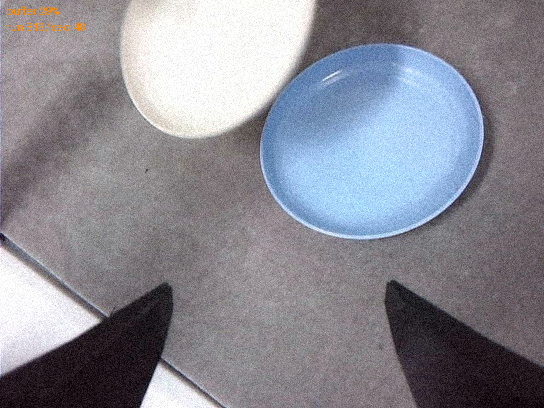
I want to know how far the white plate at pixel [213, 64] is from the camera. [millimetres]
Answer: The estimated depth of the white plate at pixel [213, 64] from the camera is 355 millimeters.
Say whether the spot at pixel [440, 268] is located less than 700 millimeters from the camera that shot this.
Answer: yes
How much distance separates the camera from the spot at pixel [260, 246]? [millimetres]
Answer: The z-distance from the camera to the spot at pixel [260, 246] is 373 millimeters.
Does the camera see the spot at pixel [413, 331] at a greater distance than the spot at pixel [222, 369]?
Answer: no
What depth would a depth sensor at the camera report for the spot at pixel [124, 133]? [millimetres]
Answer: The distance from the camera to the spot at pixel [124, 133] is 478 millimeters.
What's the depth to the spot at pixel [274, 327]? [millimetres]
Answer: The camera depth at the spot at pixel [274, 327] is 342 millimeters.
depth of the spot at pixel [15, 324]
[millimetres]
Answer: The spot at pixel [15, 324] lies at roughly 423 millimeters from the camera.
